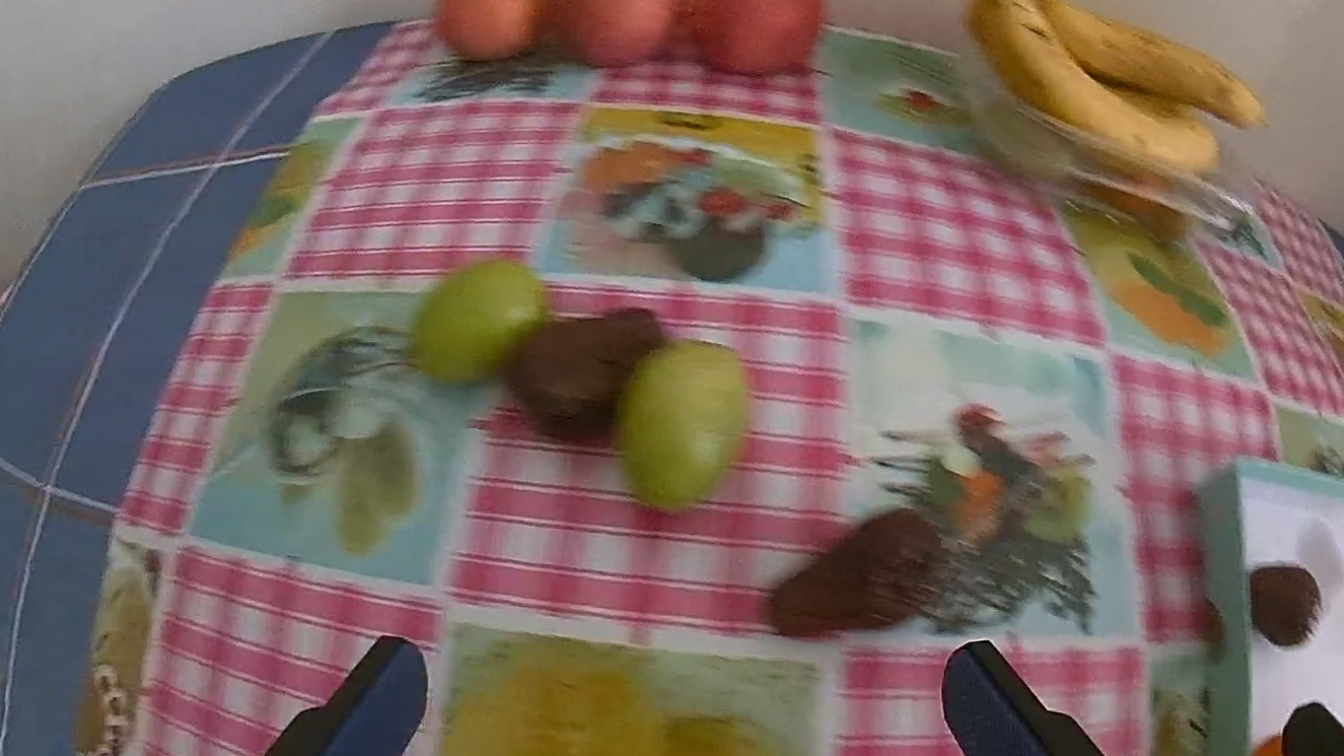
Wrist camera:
Sliding the large green fruit located at column 682, row 410 over to the dark brown fruit located at column 879, row 570 would move it in the image in this vertical direction: down.
With the camera unmoved, the horizontal direction the dark brown fruit located at column 879, row 570 must move in to be centred is left.
